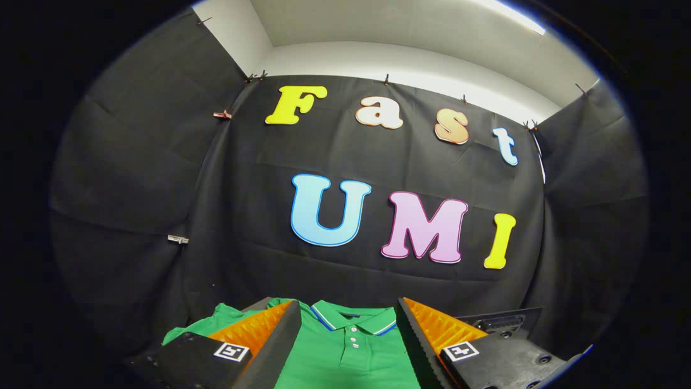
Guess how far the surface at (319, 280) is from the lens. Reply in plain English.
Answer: The distance between the lens and the surface at (319, 280) is 0.800 m.
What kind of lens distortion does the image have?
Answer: Strong fisheye curving with dark corners
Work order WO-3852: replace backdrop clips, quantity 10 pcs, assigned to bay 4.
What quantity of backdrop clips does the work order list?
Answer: The work order lists 10 pcs of backdrop clips.
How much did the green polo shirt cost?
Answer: The photo can't show what the shirt cost, so I can't tell.
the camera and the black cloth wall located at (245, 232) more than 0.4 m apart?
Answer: yes
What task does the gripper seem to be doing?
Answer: It seems to be handling a garment, perhaps about to fold it or pick it up.
